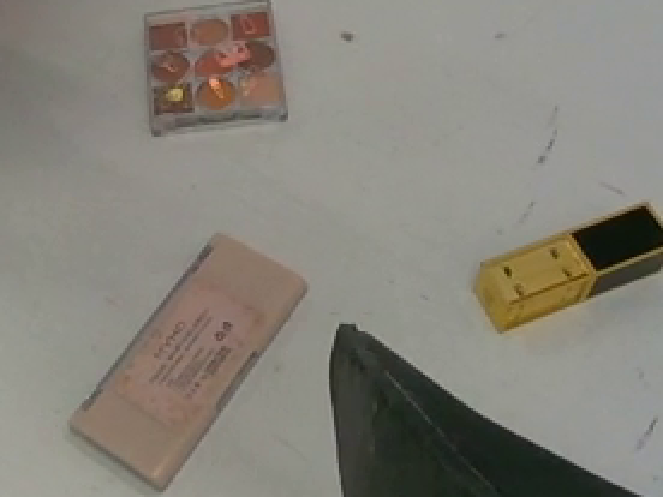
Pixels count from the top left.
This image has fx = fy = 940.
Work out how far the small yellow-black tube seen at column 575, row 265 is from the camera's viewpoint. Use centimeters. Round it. 39 centimeters
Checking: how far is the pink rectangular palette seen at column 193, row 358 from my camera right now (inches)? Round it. 15 inches
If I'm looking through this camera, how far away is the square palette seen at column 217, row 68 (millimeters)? 458 millimeters
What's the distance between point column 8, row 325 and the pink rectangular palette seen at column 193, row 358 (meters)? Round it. 0.09 meters
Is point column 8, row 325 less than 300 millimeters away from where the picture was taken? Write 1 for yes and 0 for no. 0
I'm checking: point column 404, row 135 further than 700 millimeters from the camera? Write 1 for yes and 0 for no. 0
